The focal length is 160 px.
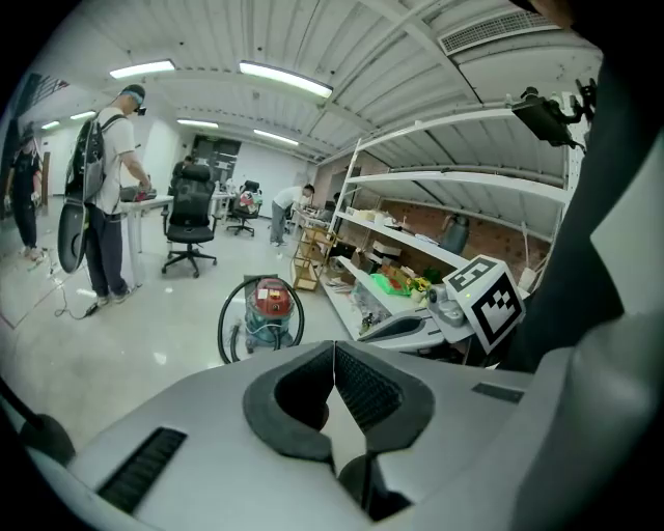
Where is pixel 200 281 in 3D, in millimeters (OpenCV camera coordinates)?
(-1430, 184, 1406)

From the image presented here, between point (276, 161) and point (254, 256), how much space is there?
15.289 feet

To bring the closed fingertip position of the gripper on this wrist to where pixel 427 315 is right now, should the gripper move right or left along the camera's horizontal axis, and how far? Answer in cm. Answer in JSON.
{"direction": "right", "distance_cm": 11.5}

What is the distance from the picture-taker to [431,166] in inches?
55.18

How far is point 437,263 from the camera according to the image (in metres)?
1.351

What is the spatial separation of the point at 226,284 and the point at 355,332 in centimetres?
143.8

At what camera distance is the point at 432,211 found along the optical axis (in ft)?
4.783

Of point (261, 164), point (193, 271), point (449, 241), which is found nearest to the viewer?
point (449, 241)

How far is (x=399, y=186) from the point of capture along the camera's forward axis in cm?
125.6

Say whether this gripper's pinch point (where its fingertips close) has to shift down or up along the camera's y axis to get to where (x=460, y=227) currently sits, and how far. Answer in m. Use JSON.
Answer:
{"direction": "up", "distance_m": 0.263}

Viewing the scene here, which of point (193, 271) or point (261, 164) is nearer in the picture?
point (193, 271)

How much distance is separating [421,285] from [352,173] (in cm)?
161.2

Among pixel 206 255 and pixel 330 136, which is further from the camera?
pixel 330 136

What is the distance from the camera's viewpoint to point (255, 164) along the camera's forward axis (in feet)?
16.103

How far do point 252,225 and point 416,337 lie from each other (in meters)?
4.859

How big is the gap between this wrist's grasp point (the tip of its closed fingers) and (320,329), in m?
1.454

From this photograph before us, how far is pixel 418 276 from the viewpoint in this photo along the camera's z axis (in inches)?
56.31

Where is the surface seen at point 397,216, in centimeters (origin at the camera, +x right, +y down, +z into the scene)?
(82.8, -62.2, 189.4)

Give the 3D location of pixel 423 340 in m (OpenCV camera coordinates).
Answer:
(0.101, 0.085, 0.152)

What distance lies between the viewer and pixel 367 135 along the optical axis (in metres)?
2.536

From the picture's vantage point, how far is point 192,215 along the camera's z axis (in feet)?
4.930

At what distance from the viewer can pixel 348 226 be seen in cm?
294.8

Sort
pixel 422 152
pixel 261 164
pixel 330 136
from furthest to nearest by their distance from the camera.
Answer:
pixel 261 164, pixel 330 136, pixel 422 152

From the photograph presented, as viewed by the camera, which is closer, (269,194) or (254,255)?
(254,255)

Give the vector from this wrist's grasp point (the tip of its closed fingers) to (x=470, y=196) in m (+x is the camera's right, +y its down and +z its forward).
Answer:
(0.917, -0.514, 0.707)

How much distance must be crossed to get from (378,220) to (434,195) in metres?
0.550

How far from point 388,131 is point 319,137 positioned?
8.292 ft
